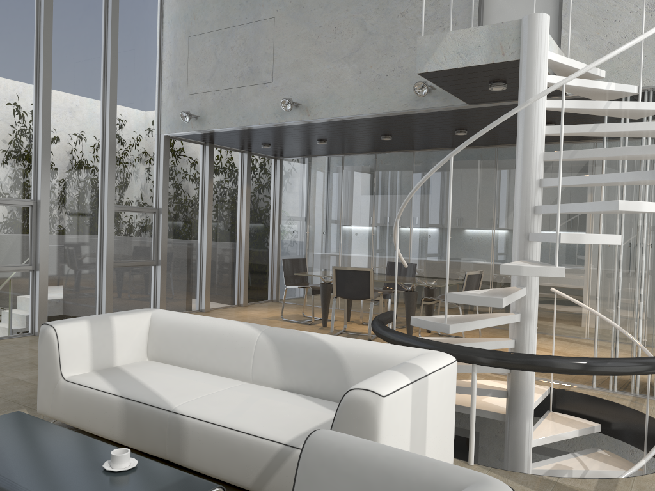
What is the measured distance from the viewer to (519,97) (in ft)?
13.9

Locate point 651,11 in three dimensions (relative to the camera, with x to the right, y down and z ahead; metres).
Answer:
(2.78, -2.01, 4.87)

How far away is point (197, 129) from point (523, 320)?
5367 mm

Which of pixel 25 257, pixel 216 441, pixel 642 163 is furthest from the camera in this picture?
pixel 25 257

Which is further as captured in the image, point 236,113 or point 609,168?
point 236,113

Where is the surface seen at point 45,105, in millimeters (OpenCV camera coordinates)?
(-3352, -1662, 6747)

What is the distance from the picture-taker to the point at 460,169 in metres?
8.64

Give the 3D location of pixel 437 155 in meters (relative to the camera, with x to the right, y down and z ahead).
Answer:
(1.72, -1.41, 8.85)

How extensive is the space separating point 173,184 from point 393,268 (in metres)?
3.58

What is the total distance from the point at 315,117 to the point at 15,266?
155 inches

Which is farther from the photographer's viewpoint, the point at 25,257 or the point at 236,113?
the point at 236,113

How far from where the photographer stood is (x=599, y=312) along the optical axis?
519 cm

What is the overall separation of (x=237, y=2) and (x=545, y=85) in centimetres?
475

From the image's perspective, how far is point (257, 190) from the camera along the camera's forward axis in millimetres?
10210

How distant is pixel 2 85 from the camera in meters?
6.44

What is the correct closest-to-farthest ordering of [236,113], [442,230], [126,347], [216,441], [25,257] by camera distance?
[216,441] < [126,347] < [25,257] < [236,113] < [442,230]

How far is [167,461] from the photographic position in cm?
329

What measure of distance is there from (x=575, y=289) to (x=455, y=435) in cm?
273

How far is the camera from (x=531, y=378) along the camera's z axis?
13.8 feet

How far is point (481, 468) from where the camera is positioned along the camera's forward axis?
11.0 feet

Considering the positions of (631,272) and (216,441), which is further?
(631,272)

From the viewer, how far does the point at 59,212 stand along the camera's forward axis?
707 centimetres

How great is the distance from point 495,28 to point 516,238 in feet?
5.34
